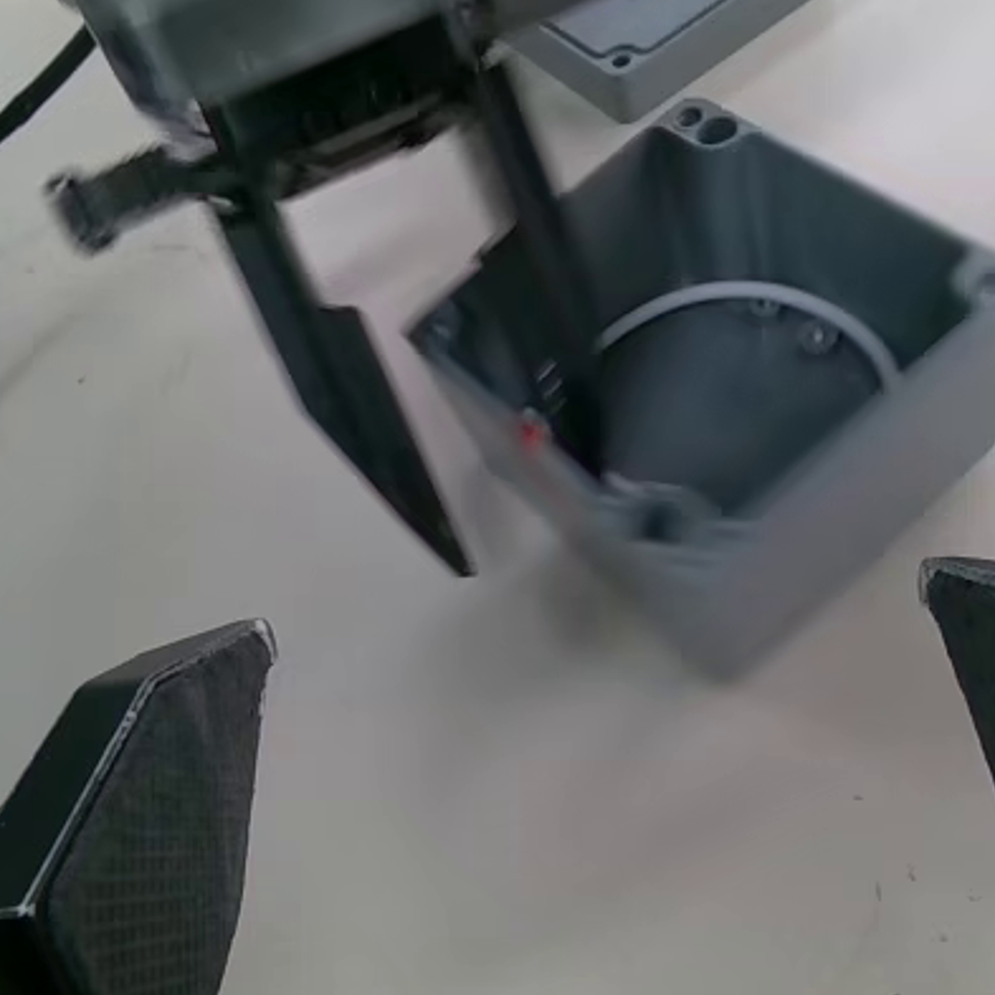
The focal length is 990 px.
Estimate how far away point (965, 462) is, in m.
0.179
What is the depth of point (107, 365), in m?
0.242
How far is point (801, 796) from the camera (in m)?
0.157
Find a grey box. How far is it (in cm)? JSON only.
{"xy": [854, 368], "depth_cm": 17.6}
